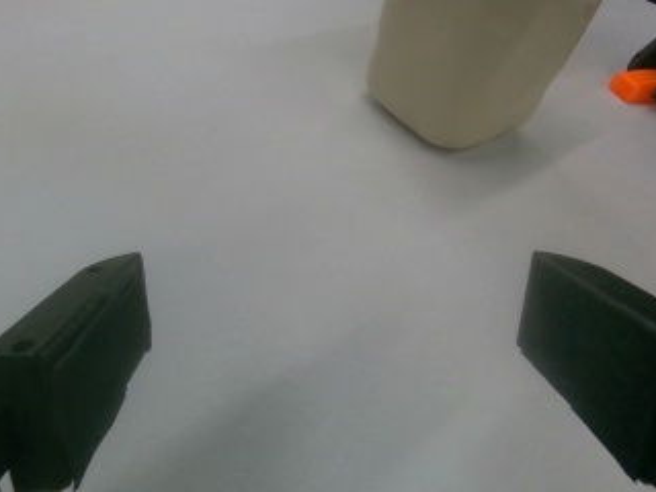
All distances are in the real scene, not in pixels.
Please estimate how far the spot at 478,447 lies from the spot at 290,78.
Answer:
Approximately 0.223 metres.
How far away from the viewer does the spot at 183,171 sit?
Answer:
Approximately 0.201 metres.
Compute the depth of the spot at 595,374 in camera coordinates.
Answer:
Approximately 0.077 metres.
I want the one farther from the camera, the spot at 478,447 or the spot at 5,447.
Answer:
The spot at 478,447.
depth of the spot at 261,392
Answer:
Approximately 0.141 metres.
